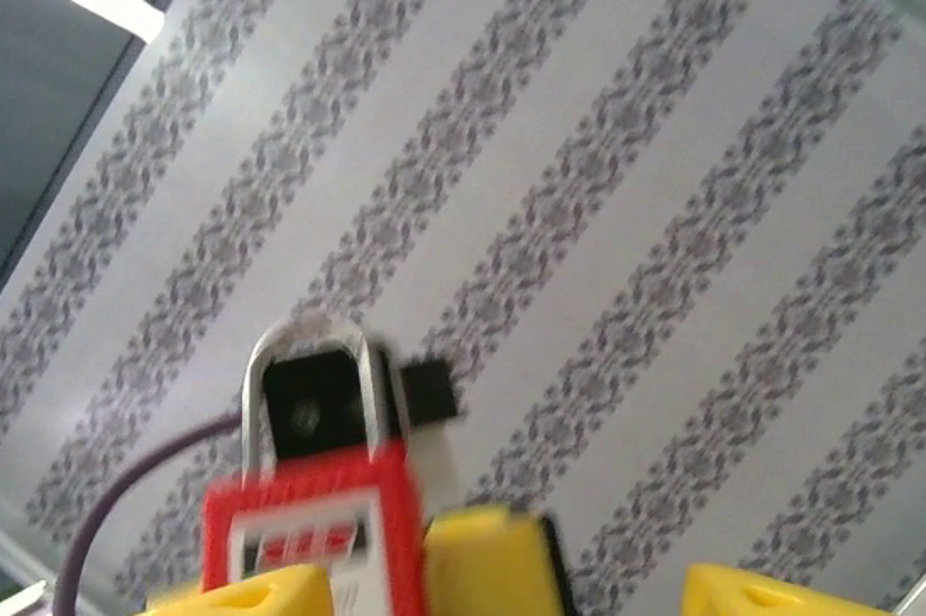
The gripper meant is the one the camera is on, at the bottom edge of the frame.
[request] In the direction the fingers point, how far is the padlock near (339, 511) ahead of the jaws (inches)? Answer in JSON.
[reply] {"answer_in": 1.1}
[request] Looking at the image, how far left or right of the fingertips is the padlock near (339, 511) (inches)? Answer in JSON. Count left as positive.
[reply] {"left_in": 1.2}
